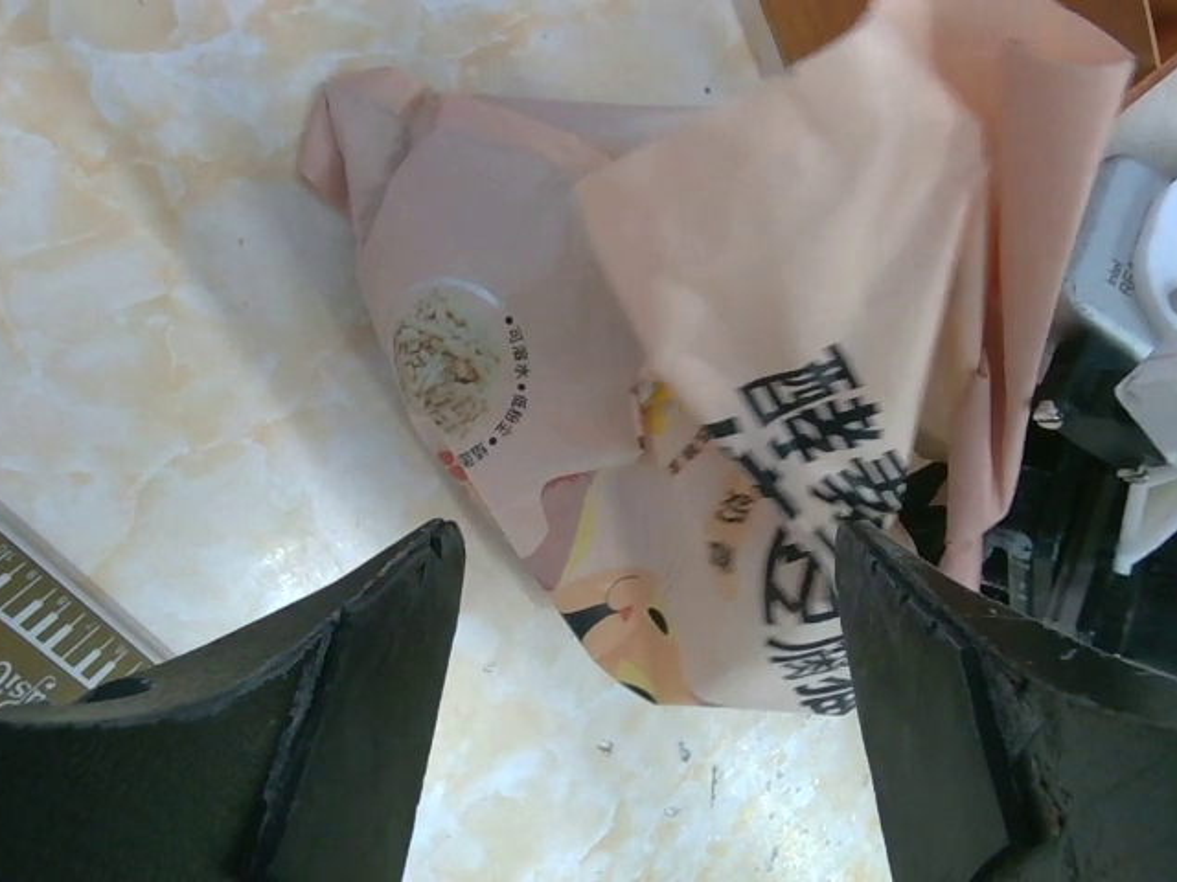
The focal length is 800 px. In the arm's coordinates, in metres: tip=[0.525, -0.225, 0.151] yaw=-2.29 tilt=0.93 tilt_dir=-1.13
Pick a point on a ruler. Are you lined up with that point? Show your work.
Ruler: pixel (52, 644)
Going straight down, the gripper lands at: (460, 482)
Gap right in the image ≈ -0.111 m
Gap up in the image ≈ -0.036 m
Image right, in the arm's axes = (cos(yaw), sin(yaw)) = (cos(-2.29), sin(-2.29)) = (-0.659, -0.752)
Image up, in the arm's axes = (-sin(yaw), cos(yaw)) = (0.752, -0.659)
Move = gap right · image right + gap up · image up = -0.111 · (-0.659, -0.752) + (-0.036) · (0.752, -0.659) = (0.046, 0.107) m
Target = tip + move = (0.525, -0.225) + (0.046, 0.107) = (0.571, -0.118) m
Distance to move = √(0.046² + 0.107²) = 0.116 m
Lined up (within 0.02 m)? 0.116 ≥ 0.02, so no
